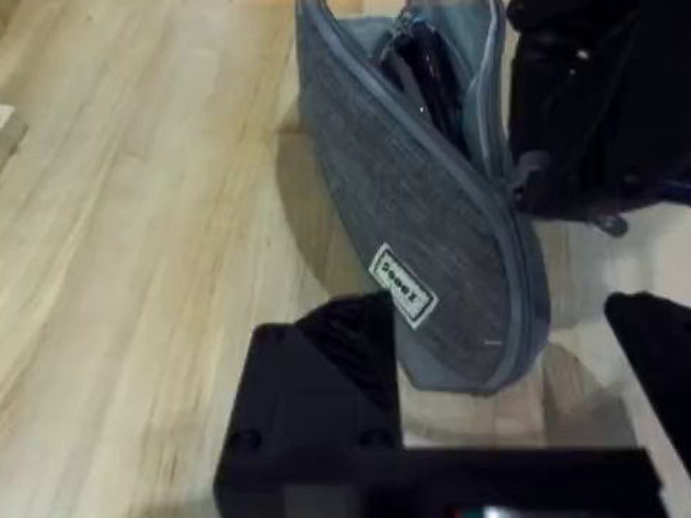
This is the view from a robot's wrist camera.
Q1. Need to know the nearer one: the spot at [225, 216] or the spot at [449, 215]. Reply in plain English.
A1. Weighing the spot at [225, 216] against the spot at [449, 215] for camera distance, the nearer is the spot at [449, 215].

Q2. How far does the camera sit from the spot at [326, 153]? Reply in plain English.
A2. The spot at [326, 153] sits 273 mm from the camera.

Q3. Could you estimate how far the spot at [341, 61] is from the camera? Reply in plain English.
A3. Relative to the camera, the spot at [341, 61] sits at a depth of 225 mm.

Q4. Judging from the image, how far is the spot at [449, 215] from the spot at [184, 262]? Reply in plain English.
A4. The spot at [449, 215] and the spot at [184, 262] are 157 mm apart.

Q5. Need depth of the spot at [652, 419] from the camera. Reply in plain English.
A5. The spot at [652, 419] has a depth from the camera of 245 mm.

Q6. How far is the spot at [146, 235] from where the picture was taken? Reply in plain English.
A6. From where the picture was taken, the spot at [146, 235] is about 301 mm away.

